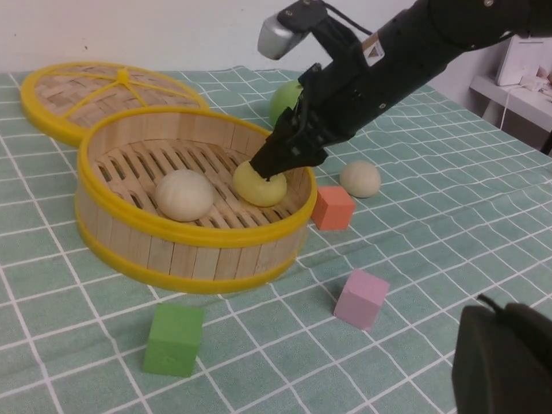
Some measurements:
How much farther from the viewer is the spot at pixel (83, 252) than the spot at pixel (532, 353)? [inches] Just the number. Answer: 13.8
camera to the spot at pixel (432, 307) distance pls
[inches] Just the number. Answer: 19.5
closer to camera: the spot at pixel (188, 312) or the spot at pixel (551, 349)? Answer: spot at pixel (551, 349)
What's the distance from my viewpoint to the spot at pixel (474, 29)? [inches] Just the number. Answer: 14.4
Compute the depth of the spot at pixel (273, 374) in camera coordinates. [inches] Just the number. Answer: 15.2
